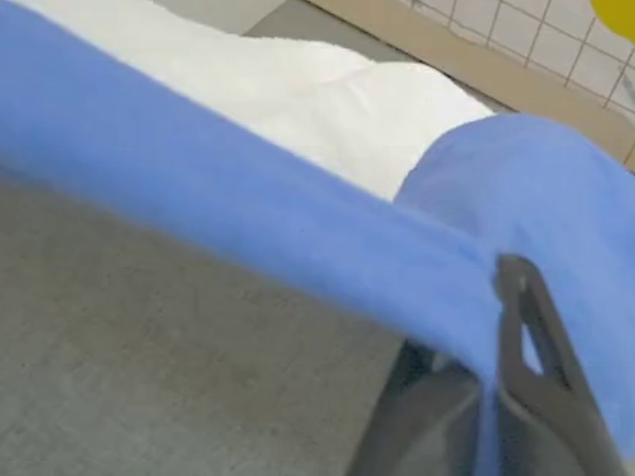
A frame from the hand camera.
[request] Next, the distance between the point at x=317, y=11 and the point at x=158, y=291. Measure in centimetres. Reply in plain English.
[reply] The actual distance between the point at x=317, y=11 and the point at x=158, y=291 is close to 73.4 cm.
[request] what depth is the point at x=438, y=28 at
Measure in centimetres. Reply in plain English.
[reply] The image puts the point at x=438, y=28 at a depth of 84.0 cm.
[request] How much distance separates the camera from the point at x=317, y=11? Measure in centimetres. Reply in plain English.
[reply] The point at x=317, y=11 sits 93.3 cm from the camera.
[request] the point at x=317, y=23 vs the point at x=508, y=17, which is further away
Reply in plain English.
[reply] As for the point at x=317, y=23 and the point at x=508, y=17, the farther away is the point at x=317, y=23.
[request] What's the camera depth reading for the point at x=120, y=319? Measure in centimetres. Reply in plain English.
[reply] The point at x=120, y=319 sits 25.8 cm from the camera.
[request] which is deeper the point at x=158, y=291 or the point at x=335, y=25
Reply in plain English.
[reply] Of the point at x=158, y=291 and the point at x=335, y=25, the camera is farther from the point at x=335, y=25.
